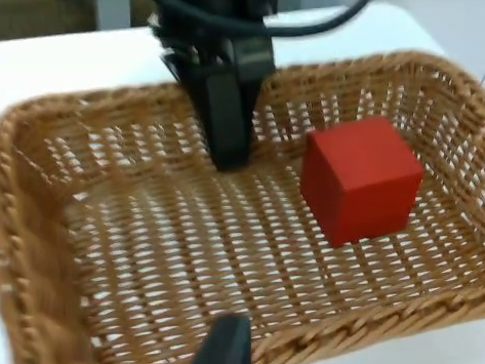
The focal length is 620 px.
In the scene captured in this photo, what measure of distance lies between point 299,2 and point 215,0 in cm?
90.3

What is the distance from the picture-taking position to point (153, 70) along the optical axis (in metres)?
0.766

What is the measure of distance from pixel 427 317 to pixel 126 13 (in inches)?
42.66

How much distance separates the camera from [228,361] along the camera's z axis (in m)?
0.094

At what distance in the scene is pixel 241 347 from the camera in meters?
0.101

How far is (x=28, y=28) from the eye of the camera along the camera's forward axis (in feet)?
6.924

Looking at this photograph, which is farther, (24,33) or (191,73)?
(24,33)

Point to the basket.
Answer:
[16, 233]

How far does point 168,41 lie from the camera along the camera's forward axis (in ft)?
1.150

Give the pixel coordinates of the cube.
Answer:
[360,179]

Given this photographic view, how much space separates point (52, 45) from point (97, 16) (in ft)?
1.712

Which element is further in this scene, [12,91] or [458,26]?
[458,26]

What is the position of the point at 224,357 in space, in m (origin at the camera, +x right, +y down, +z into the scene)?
(-0.003, 0.027, 0.096)

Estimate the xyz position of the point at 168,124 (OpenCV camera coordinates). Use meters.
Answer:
(-0.057, -0.045, 0.490)

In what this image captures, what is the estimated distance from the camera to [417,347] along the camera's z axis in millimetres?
546

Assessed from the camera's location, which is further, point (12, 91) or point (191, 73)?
point (12, 91)

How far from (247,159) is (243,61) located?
0.077m

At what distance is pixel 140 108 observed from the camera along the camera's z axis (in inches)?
18.60

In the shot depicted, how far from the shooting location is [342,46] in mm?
849
